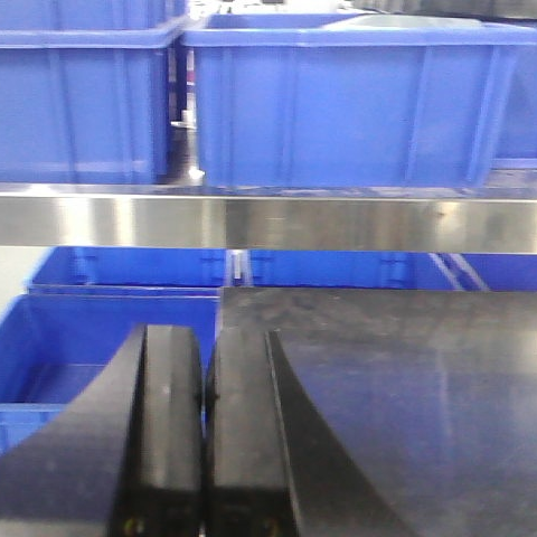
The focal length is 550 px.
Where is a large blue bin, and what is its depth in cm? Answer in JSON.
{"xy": [12, 105], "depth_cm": 58.6}
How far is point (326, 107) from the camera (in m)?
0.577
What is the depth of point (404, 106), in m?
0.573
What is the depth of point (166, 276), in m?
1.439
